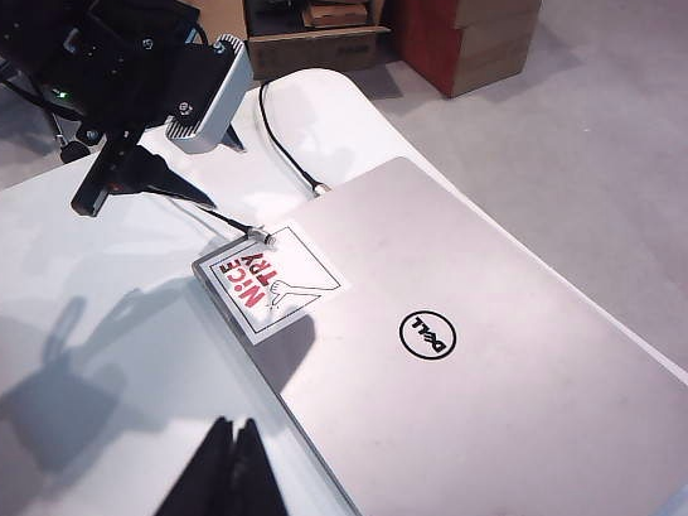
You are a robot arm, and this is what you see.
Q1. Distance from the jaw tips to the silver Dell laptop at pixel 456,385 along the approach axis in cm? Answer in JSON.
A1. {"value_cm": 21.4}

Q2. What's the sideways correction so the jaws line up with the silver Dell laptop at pixel 456,385 in cm? Answer in JSON. Use signs: + is right.
A2. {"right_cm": 11.6}

